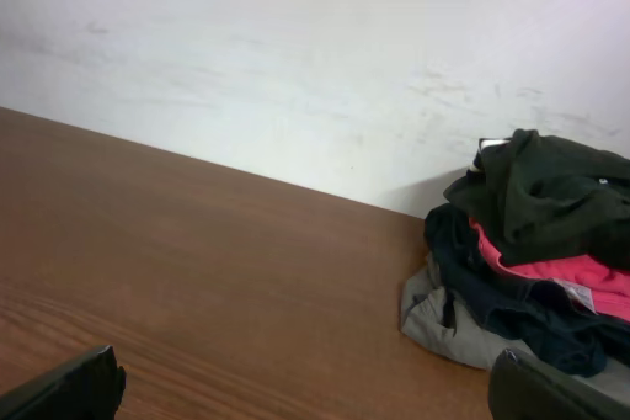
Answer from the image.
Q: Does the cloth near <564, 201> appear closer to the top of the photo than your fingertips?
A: yes
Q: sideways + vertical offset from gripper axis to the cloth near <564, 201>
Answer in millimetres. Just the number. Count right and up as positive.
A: [217, -53]
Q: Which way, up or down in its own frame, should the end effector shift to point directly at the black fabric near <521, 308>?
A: down
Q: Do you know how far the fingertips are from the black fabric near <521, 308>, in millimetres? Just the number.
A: 298
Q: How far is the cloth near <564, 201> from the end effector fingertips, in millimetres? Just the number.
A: 329
